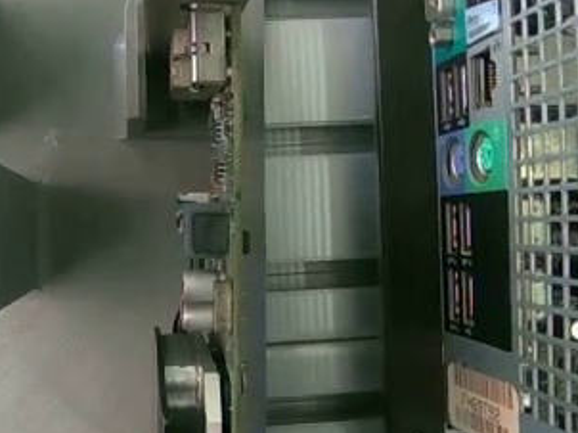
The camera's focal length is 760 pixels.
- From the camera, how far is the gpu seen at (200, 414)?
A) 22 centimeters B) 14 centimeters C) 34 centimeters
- B) 14 centimeters
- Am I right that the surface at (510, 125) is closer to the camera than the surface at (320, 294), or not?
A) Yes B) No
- A) Yes
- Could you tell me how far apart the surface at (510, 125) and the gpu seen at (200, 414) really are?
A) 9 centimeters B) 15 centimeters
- A) 9 centimeters
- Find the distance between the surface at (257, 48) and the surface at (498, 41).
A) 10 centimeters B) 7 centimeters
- B) 7 centimeters
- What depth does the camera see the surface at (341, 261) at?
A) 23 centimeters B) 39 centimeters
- A) 23 centimeters
